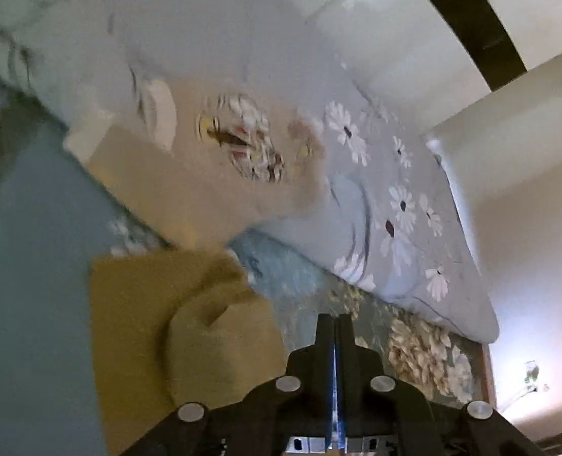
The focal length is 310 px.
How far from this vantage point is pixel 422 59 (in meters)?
1.369

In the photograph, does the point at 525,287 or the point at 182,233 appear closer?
the point at 182,233

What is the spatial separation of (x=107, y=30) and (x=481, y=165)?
2877 mm

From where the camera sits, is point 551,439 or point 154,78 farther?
point 551,439

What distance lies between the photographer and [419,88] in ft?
4.956

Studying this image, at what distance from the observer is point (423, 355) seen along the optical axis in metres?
0.687

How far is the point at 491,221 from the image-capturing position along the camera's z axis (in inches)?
82.74

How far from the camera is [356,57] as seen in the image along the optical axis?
4.735 ft

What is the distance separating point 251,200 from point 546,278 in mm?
2152

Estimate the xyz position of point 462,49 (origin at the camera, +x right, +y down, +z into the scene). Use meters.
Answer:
(0.928, -0.979, 1.259)

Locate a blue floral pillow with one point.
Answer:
(385, 207)

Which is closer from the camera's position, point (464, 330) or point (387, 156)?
point (464, 330)

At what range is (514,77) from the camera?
1.285 m

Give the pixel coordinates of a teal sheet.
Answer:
(10,288)

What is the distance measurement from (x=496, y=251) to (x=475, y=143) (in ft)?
3.765

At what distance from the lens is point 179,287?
0.371 meters

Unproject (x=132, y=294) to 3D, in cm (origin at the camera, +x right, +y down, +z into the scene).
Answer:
(-17.9, 7.6, 33.7)

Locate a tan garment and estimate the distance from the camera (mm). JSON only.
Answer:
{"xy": [183, 187], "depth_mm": 411}

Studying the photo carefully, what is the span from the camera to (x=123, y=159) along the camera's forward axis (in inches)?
14.67

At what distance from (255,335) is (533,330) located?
207.9 centimetres
